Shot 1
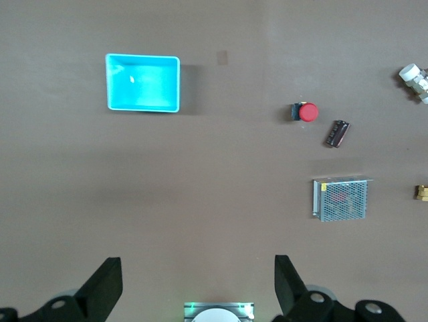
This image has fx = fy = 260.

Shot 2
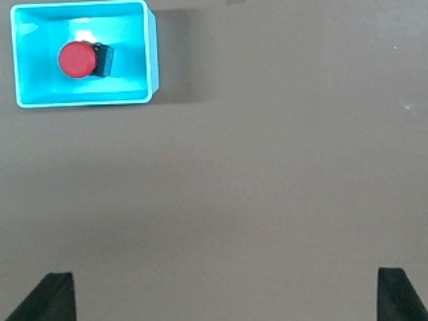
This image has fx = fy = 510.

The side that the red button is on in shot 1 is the right.
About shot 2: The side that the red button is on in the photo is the left.
